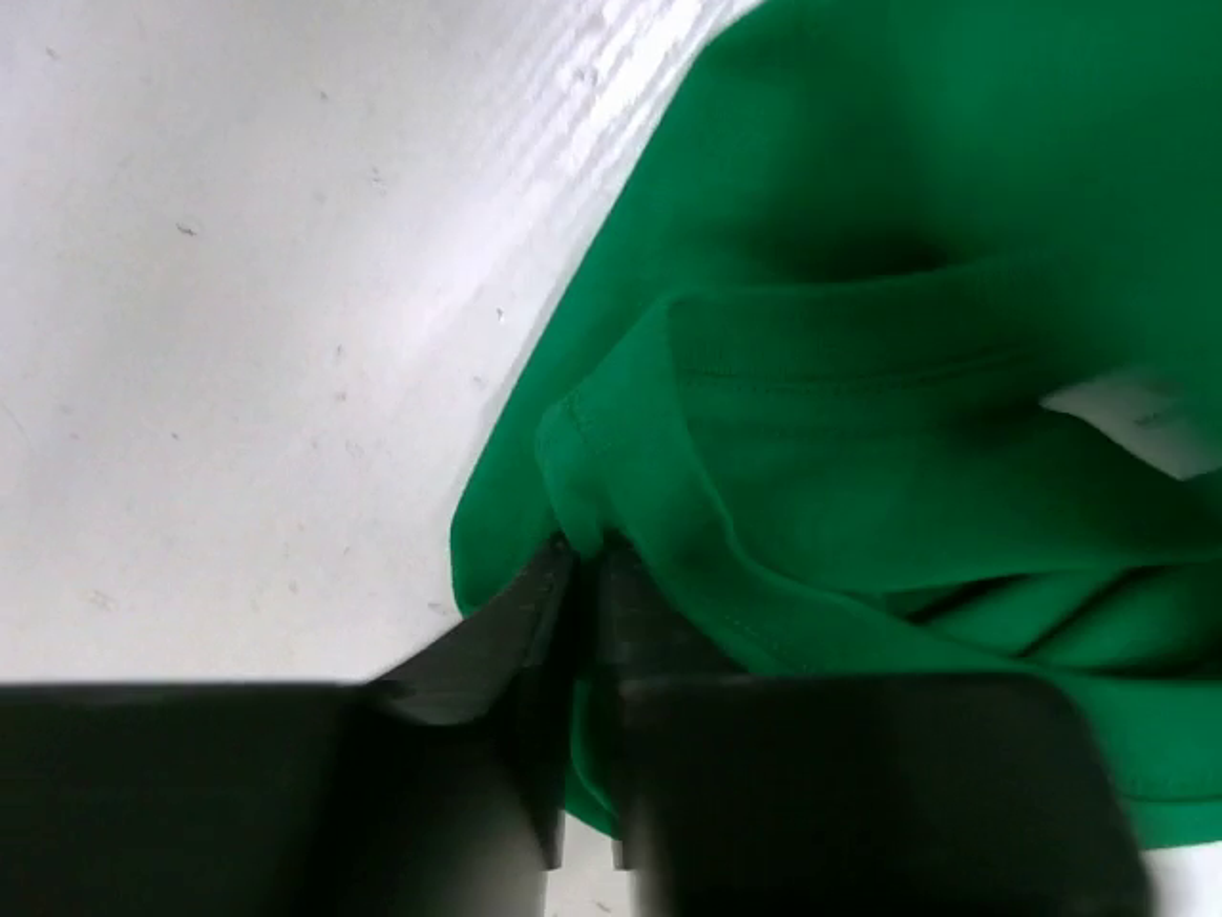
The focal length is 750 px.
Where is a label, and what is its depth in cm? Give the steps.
Position in the image: (1131, 405)
Edges: (1123, 448), (1159, 381)
Apparent size = sqrt((1159 - 1123)**2 + (448 - 381)**2) = 76 px
Real size ~ 1.3 cm
Depth = focal length * real size / apparent size = 750 * 1.3 / 76 = 12.8 cm
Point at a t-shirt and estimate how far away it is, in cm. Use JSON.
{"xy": [902, 220], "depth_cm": 13.5}
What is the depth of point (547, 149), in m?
0.14
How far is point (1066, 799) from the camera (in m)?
0.03
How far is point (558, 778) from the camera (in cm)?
10.4
